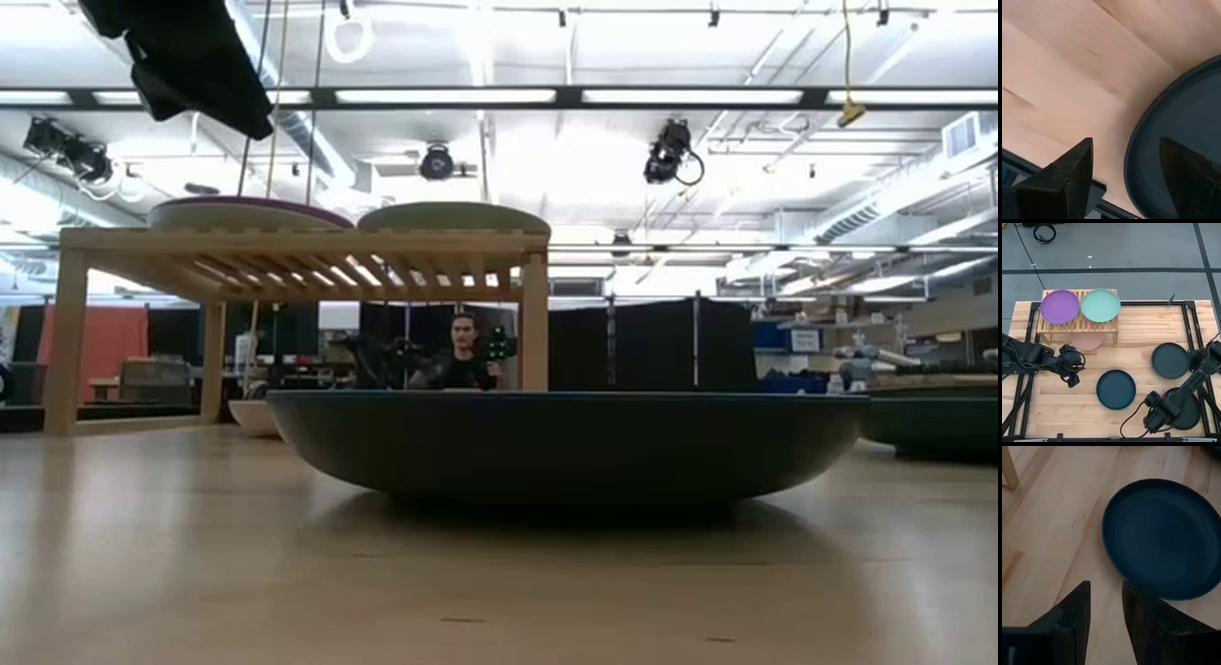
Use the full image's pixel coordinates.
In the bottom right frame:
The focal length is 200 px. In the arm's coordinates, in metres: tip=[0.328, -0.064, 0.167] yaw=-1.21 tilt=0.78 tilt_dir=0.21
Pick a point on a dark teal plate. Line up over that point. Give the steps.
Dark teal plate: pixel (1166, 538)
Where the gripper would land: (1081, 623)
Error right in the image: about 0.132 m
Error up in the image: about 0.129 m
Image right, in the arm's axes = (cos(yaw), sin(yaw)) = (cos(-1.21), sin(-1.21)) = (0.353, -0.936)
Image up, in the arm's axes = (-sin(yaw), cos(yaw)) = (0.936, 0.353)
Move = error right * image right + error up * image up = 0.132 * (0.353, -0.936) + 0.129 * (0.936, 0.353) = (0.167, -0.078) m
Goal = tip + move = (0.328, -0.064) + (0.167, -0.078) = (0.495, -0.142) m
Length of the move = sqrt(0.167^2 + (-0.078)^2) = 0.184 m
Already lined up (within 0.02 m)? 0.184 >= 0.02, so no
